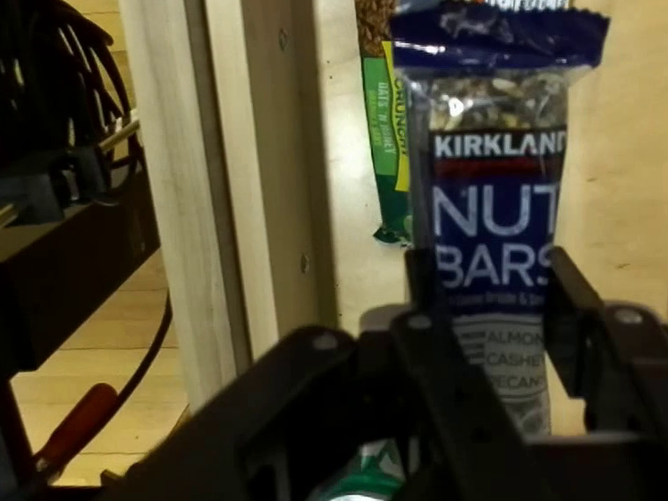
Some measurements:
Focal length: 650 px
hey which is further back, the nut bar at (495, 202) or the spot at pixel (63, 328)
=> The spot at pixel (63, 328).
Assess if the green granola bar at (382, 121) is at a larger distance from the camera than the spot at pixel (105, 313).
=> No.
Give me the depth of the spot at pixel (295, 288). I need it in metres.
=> Approximately 0.286 metres.
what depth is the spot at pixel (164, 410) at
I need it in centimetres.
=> Approximately 127.3 centimetres.
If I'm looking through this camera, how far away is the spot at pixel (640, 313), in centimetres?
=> Approximately 12.5 centimetres.
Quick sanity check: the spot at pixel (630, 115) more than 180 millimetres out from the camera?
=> Yes.
